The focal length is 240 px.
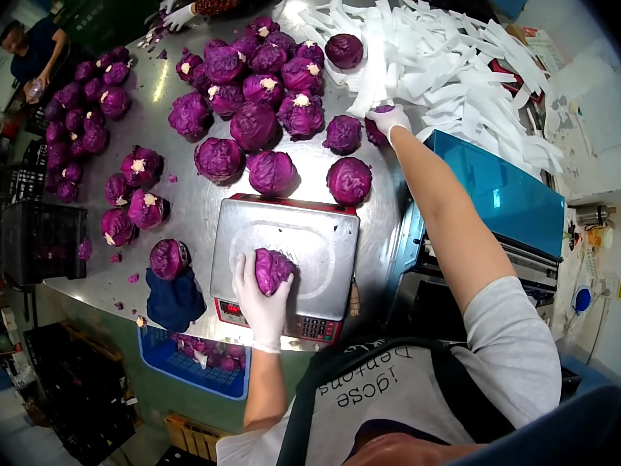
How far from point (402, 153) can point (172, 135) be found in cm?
65.3

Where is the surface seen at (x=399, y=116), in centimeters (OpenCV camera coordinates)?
(19.8, -25.3, 45.4)

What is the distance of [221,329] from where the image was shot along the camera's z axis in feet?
1.94

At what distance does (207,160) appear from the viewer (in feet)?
1.63

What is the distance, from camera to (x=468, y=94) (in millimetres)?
483

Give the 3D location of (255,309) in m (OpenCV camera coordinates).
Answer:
(-0.089, 0.126, 0.370)

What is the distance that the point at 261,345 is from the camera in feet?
1.21

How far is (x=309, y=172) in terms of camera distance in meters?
0.59

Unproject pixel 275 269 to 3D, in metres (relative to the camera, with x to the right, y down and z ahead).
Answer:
(-0.060, 0.061, 0.398)

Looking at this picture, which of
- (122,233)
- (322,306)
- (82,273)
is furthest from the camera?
(82,273)

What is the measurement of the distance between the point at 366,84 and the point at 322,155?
0.792 ft

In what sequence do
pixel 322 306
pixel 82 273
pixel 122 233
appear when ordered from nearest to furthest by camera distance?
pixel 322 306
pixel 122 233
pixel 82 273

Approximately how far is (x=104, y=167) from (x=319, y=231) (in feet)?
2.83

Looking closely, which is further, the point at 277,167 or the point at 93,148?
the point at 93,148

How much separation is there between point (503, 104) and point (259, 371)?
964mm

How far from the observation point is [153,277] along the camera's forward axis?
0.59 metres

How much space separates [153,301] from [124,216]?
26.7 centimetres

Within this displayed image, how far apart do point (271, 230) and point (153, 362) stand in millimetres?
998

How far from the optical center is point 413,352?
0.25 m

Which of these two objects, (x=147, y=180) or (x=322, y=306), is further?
(x=147, y=180)

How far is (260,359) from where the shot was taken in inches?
14.26

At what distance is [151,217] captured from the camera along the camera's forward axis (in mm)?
530

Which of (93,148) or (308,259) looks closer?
(308,259)
